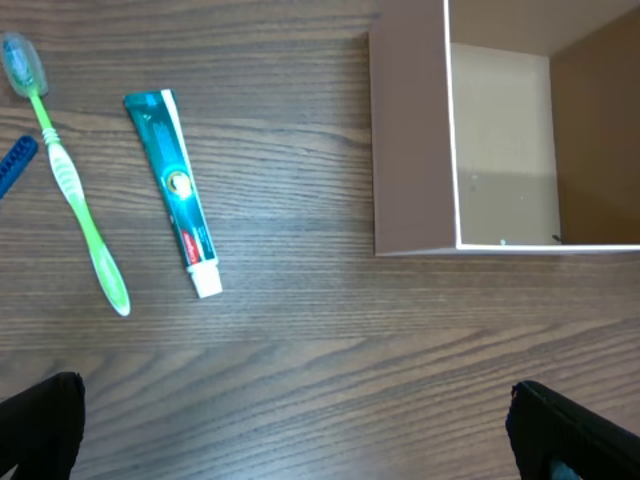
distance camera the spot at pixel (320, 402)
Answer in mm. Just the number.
317

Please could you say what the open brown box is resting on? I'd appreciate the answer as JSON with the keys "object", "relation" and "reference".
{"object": "open brown box", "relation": "on", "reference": "wooden surface"}

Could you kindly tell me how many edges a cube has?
12 edges

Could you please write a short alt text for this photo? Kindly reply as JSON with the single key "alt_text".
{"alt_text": "Overhead view of a wooden surface with personal care items on the left, an open box at the upper right, and dark gripper fingers at the lower corners."}

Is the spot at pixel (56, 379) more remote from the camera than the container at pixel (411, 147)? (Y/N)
N

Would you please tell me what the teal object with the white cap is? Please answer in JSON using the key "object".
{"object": "tube of toothpaste"}

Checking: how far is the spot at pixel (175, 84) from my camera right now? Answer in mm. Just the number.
301

